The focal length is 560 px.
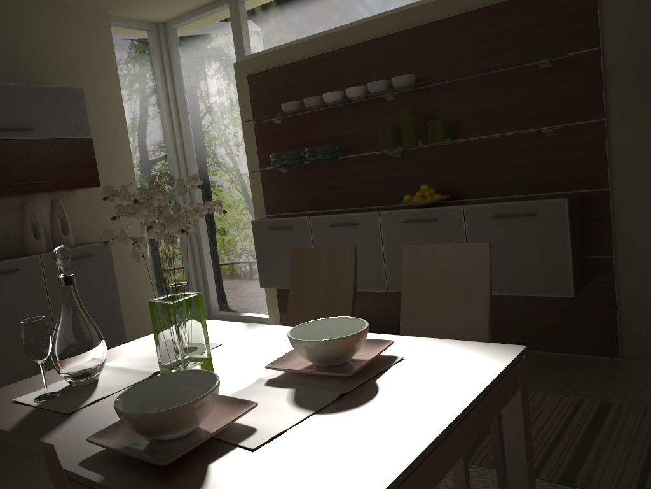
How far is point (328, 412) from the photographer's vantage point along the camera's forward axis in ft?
4.26

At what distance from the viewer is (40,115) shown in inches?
164

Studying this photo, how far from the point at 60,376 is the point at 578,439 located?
2.19 m

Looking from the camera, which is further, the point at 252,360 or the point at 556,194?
the point at 556,194

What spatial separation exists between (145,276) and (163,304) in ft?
12.7

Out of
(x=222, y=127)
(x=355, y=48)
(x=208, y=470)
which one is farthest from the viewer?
(x=222, y=127)

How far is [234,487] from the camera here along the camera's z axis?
1029mm

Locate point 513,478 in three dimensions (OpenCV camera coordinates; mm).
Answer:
(535, 663, 1600)

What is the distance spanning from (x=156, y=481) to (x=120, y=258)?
13.9ft

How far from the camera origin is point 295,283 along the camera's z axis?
2.57 meters

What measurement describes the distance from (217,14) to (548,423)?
14.2ft

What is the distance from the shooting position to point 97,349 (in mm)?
1693

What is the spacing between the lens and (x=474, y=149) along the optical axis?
376 centimetres

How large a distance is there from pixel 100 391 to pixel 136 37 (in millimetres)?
4575

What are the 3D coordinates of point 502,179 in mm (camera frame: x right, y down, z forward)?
(1158, -426, 3688)

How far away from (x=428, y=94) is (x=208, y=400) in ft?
10.4

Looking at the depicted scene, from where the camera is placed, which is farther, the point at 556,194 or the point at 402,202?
the point at 402,202

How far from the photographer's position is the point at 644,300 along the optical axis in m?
3.35

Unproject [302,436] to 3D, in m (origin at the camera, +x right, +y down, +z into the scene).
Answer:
(-0.05, 0.41, 1.20)

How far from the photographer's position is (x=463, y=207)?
3.52 meters

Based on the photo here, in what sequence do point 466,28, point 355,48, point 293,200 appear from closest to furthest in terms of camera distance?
point 466,28, point 355,48, point 293,200

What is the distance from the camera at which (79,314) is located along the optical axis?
1.69 metres

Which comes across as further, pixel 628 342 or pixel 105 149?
pixel 105 149
